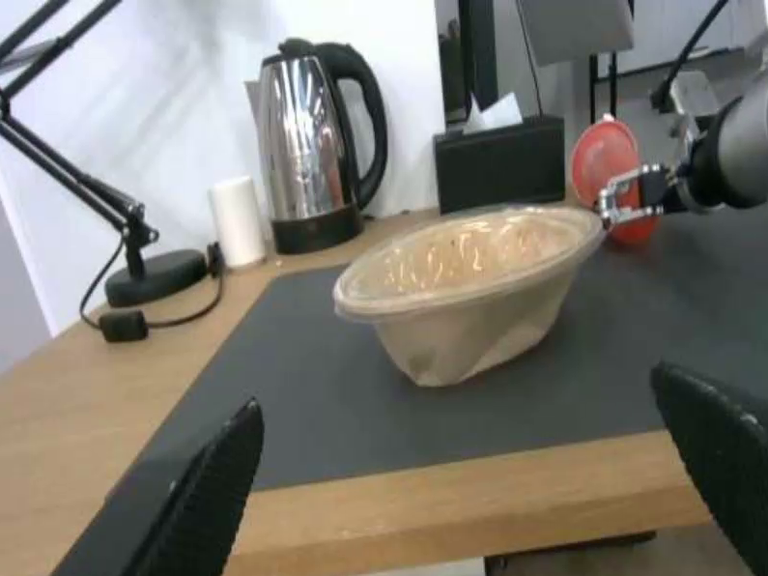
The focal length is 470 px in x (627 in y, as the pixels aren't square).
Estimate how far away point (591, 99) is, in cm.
242.5
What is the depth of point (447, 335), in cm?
30.5
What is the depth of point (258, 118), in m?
0.71
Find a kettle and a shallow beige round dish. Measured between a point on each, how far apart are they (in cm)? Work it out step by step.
Kettle: at (317, 191), depth: about 71.0 cm
Shallow beige round dish: at (459, 293), depth: about 27.9 cm
Offset across the image: about 23.5 cm
Depth offset = 71.0 - 27.9 = 43.1 cm
Distance = sqrt(offset across the image^2 + depth offset^2) = sqrt(23.5^2 + 43.1^2) = 49.1 cm
